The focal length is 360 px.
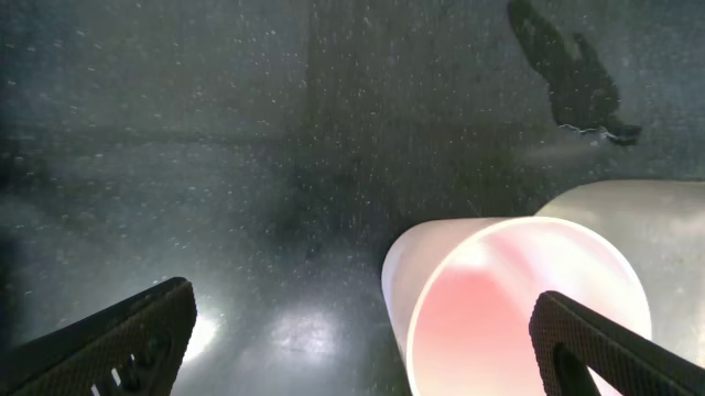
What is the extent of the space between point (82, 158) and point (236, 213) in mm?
73

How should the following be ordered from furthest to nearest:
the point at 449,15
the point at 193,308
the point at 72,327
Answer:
the point at 449,15, the point at 193,308, the point at 72,327

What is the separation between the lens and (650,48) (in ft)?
0.706

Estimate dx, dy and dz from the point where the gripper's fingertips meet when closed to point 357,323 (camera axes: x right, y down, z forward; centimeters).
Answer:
(0.6, 2.9, 8.7)

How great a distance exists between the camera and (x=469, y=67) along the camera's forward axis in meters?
0.194

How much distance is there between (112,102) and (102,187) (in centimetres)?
4.0

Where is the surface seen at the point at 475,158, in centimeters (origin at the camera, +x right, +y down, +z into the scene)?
(7.2, -2.2, 19.5)

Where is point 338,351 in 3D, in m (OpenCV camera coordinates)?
(-0.003, 0.078, 0.182)

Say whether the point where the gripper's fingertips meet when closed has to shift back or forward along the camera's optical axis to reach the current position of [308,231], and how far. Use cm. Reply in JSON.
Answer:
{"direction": "forward", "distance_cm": 8.3}

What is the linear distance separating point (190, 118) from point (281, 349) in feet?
0.399

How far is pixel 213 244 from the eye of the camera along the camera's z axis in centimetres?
17.2

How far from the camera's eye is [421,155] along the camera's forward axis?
0.622 feet

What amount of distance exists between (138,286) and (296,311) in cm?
7.6

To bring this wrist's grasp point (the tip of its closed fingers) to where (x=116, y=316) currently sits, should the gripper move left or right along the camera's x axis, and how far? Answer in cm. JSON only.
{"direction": "left", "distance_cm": 4.6}

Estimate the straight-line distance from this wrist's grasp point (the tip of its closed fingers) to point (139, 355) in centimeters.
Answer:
5.0

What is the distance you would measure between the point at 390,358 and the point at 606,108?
0.191 metres

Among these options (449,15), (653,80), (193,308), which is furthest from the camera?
(653,80)

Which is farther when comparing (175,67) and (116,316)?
(175,67)

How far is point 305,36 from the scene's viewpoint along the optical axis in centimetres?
17.9

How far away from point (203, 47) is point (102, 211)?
90 mm

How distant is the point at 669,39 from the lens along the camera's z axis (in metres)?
0.217

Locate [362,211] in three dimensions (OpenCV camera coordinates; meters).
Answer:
(0.009, 0.007, 0.184)

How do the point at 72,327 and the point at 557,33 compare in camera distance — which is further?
the point at 557,33

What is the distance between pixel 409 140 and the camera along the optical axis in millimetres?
188

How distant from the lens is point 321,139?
18.1 cm

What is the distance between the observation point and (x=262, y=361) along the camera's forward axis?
0.577 ft

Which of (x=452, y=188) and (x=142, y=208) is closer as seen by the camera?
(x=142, y=208)
